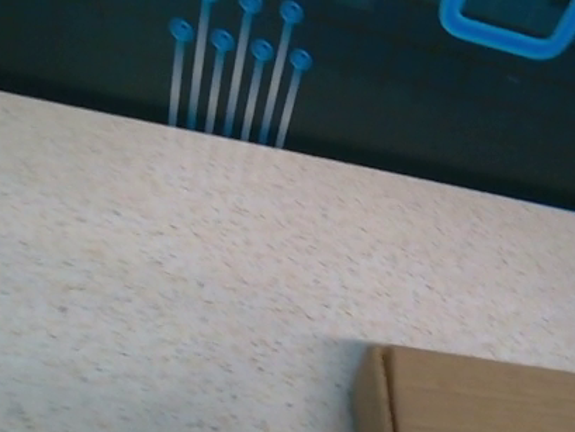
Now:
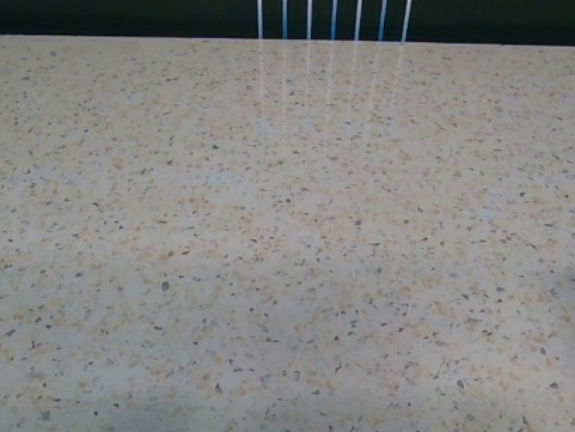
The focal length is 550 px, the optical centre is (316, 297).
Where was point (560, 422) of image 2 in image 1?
[284, 426]
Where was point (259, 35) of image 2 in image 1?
[169, 123]
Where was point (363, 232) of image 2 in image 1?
[203, 292]
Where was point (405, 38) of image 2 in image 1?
[280, 146]
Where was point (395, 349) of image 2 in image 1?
[200, 371]
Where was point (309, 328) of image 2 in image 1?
[150, 350]
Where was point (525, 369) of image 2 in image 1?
[275, 393]
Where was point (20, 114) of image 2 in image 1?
out of view
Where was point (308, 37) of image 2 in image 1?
[207, 132]
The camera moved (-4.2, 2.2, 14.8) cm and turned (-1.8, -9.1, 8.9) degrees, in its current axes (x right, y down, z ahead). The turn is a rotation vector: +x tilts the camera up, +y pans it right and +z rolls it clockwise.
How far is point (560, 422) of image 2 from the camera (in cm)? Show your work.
Same point in image 1: (284, 426)
Lens distortion: small
With the camera's turn undone = (284, 426) rotated by (1.8, 9.1, -8.9) degrees = (390, 405)
Parallax in x = 390 - 560 = -170 px
Pixels from centre = 390 - 316 = 74 px
Depth = (focal length × move right - pixels from centre × move ahead) / parallax = (550 × (-4.2) - 74 × 14.8) / (-170) = (-2310 - 1095.2) / (-170) = -3405.2 / (-170) = 20.0 cm
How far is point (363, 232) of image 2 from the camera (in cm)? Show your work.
Same point in image 1: (203, 292)
Lens distortion: small
With the camera's turn undone = (203, 292) rotated by (1.8, 9.1, -8.9) degrees = (291, 286)
Parallax in x = 291 - 363 = -72 px
Pixels from centre = 291 - 316 = -25 px
Depth = (focal length × move right - pixels from centre × move ahead) / parallax = (550 × (-4.2) - (-25) × 14.8) / (-72) = (-2310 - (-370)) / (-72) = -1940 / (-72) = 26.9 cm
